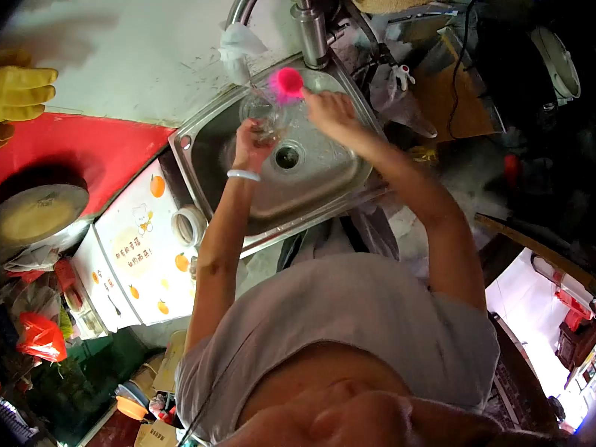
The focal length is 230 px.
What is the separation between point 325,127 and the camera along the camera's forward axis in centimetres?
33.4

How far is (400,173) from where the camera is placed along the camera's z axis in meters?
0.297

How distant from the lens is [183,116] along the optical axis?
465 mm

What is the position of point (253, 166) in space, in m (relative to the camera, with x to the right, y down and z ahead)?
(-0.082, -0.105, 0.409)

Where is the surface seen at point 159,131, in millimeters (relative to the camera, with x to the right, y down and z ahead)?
(-351, -235, 470)

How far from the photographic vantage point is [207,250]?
0.363 metres

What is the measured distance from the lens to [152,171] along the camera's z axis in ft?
1.908

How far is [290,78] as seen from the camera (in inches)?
14.14

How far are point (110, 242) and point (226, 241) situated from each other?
2.253ft

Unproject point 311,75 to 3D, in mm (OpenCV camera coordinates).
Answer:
(38, -385, 503)

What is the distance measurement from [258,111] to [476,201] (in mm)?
1405

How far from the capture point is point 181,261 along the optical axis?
620 millimetres

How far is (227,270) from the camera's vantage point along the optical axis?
366mm

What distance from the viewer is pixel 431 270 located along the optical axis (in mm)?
243
